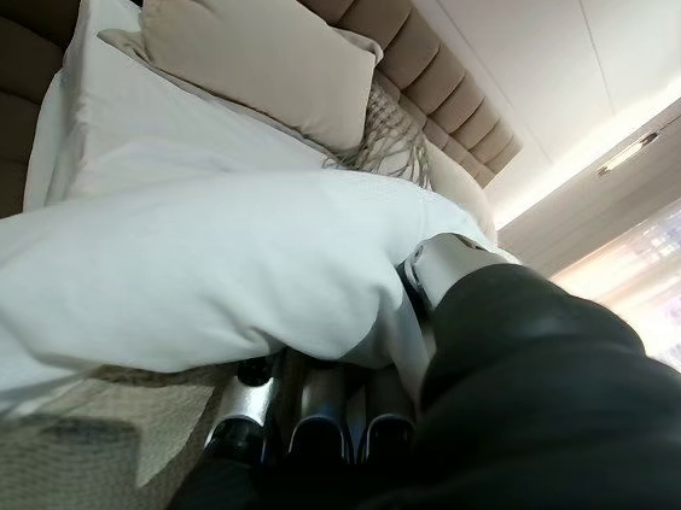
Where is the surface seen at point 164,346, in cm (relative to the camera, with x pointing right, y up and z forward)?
(-4.8, -2.6, 10.5)

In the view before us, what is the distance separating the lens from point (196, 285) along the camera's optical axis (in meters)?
0.102

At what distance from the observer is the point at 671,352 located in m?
2.395

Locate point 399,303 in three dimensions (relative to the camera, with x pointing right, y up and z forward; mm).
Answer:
(19, -15, 114)

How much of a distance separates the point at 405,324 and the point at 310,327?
0.029m

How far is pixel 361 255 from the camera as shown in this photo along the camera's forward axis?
4.49 inches

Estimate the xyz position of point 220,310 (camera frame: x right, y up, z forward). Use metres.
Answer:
(-0.033, -0.016, 0.105)

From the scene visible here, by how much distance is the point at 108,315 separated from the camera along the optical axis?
9.8cm

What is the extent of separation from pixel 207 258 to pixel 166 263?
10 millimetres

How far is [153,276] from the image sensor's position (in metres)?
0.100

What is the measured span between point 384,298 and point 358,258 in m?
0.015

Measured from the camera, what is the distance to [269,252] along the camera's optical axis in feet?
0.348

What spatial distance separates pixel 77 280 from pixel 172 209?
0.094ft

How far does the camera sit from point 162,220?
0.342ft

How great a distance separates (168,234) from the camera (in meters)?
0.103

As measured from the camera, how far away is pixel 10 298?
0.093 metres
